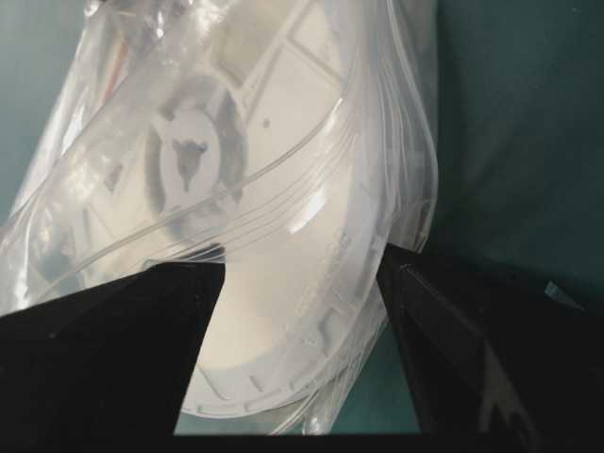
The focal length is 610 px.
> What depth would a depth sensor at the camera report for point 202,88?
~21.8 centimeters.
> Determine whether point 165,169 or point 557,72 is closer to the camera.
Point 557,72.
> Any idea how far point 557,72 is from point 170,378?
~10.8 centimeters.
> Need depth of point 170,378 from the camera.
~12.5 centimeters.
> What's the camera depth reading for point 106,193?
~26.6 centimeters.
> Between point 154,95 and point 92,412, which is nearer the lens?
Point 92,412.
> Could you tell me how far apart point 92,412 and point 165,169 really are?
~15.2 centimeters.
